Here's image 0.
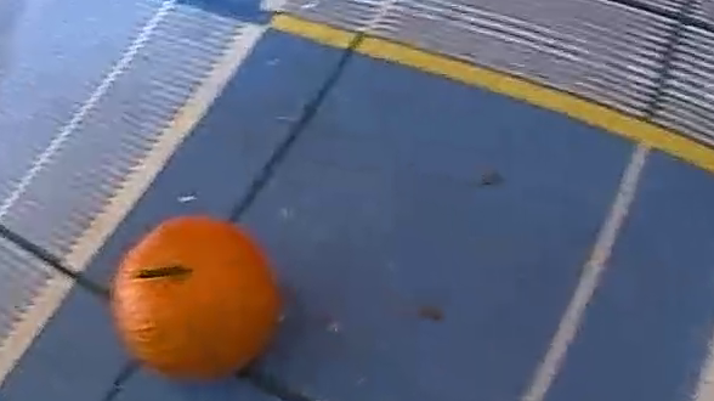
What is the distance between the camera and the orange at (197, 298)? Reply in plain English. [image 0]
The distance between the lens and the orange at (197, 298) is 17.0 cm.
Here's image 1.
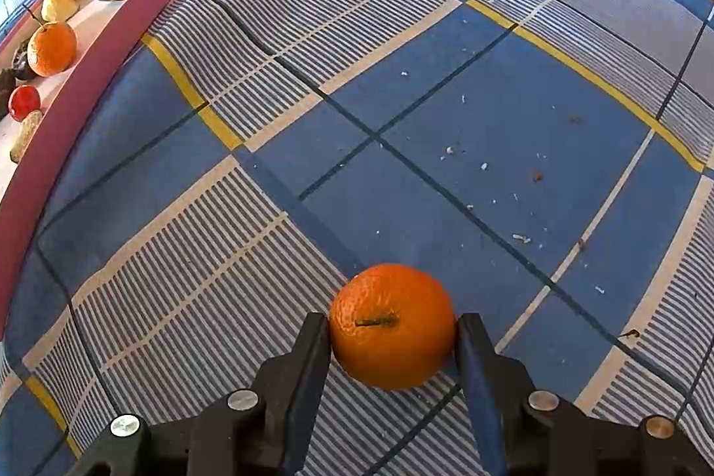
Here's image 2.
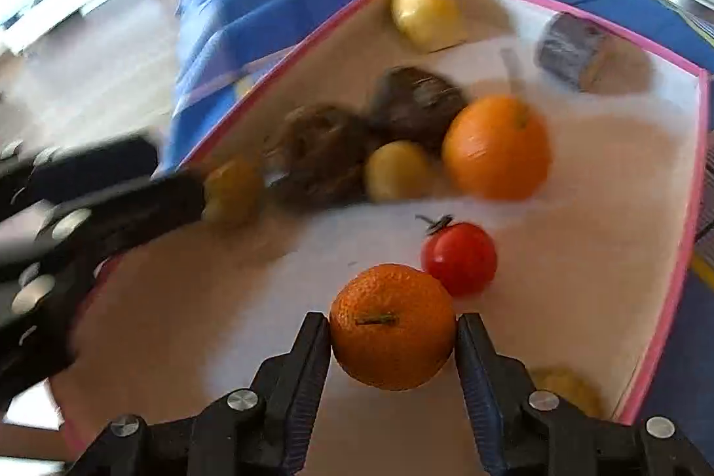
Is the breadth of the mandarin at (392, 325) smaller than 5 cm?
Yes
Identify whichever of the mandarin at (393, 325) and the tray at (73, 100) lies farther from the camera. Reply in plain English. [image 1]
Between the mandarin at (393, 325) and the tray at (73, 100), the greater distance from the camera belongs to the tray.
